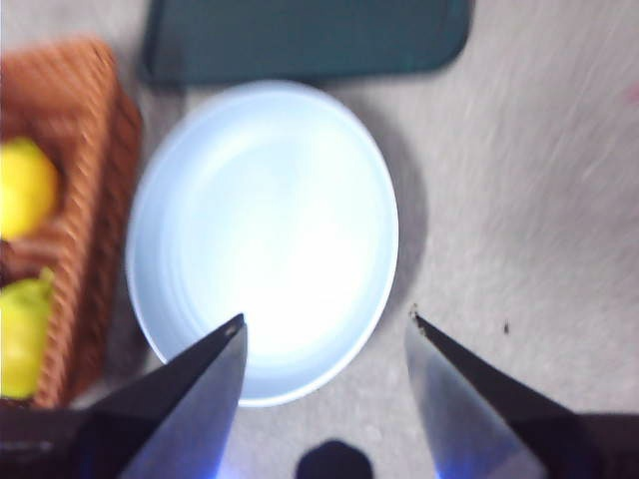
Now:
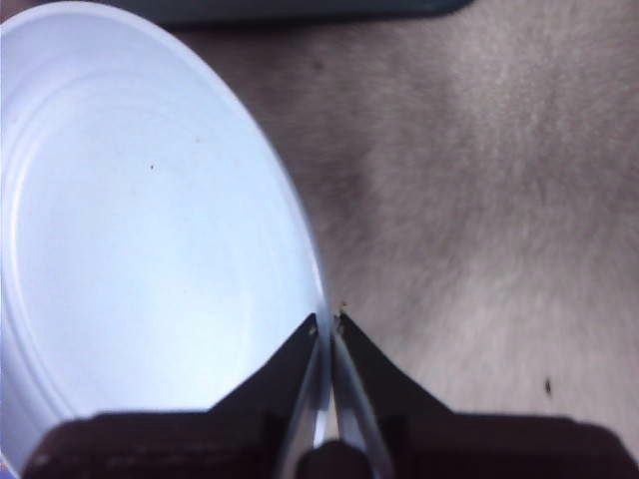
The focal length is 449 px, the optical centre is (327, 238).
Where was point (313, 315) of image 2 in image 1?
on the gripper
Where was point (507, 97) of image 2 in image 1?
[473, 124]
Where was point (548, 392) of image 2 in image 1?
[506, 333]
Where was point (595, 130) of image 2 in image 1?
[531, 144]
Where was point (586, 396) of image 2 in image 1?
[534, 333]
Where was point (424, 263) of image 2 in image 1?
[416, 242]
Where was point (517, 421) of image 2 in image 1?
on the gripper
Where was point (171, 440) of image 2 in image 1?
on the gripper
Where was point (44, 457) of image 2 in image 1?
on the gripper
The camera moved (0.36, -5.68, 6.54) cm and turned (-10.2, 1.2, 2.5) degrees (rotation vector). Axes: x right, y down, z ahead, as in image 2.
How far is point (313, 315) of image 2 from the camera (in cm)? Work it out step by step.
Same point in image 1: it moves with the camera, so can't triangulate
Depth by eye ≈ 12.5 cm
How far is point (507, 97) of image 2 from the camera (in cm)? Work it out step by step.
Same point in image 1: (473, 124)
Lens distortion: small
With the camera's turn undone = (473, 124) rotated by (10.2, -1.2, -2.5) degrees = (465, 28)
Disparity in y = 28 - 97 = -69 px
Pixels from centre = 28 - 238 = -210 px
Depth = (focal length × move down - pixels from centre × move ahead) / disparity = (449 × (-5.68) - (-210) × 6.54) / (-69) = (-2550.32 - (-1373.4)) / (-69) = -1176.92 / (-69) = 17.1 cm
